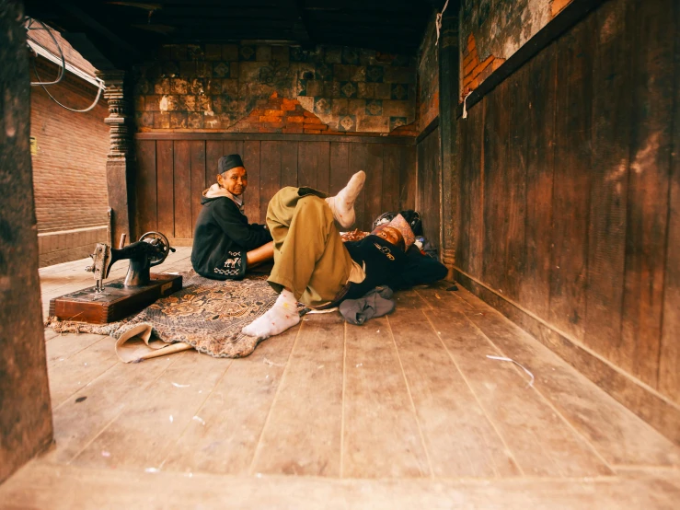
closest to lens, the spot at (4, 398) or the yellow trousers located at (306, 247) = spot at (4, 398)
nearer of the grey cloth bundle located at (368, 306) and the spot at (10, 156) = spot at (10, 156)
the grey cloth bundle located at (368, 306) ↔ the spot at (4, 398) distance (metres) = 1.40
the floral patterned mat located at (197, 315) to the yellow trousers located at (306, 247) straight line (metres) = 0.62
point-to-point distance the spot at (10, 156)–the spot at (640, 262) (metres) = 1.66
